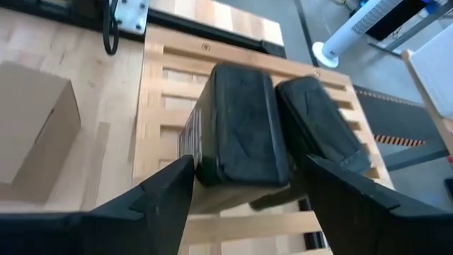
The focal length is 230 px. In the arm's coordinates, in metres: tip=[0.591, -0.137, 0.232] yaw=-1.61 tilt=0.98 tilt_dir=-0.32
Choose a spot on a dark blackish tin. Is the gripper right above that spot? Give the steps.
Dark blackish tin: pixel (241, 127)
Going straight down, the gripper lands at: (247, 166)
Error right in the image ≈ -0.012 m
Error up in the image ≈ 0.009 m
Image right, in the arm's axes = (cos(yaw), sin(yaw)) = (cos(-1.61), sin(-1.61)) = (-0.039, -0.999)
Image up, in the arm's axes = (-sin(yaw), cos(yaw)) = (0.999, -0.039)
Move = error right × image right + error up × image up = -0.012 × (-0.039, -0.999) + 0.009 × (0.999, -0.039) = (0.009, 0.012) m
Target = tip + move = (0.591, -0.137) + (0.009, 0.012) = (0.600, -0.125) m
Distance to move = √(0.009² + 0.012²) = 0.015 m
Lined up (within 0.02 m)? 0.015 < 0.02, so yes
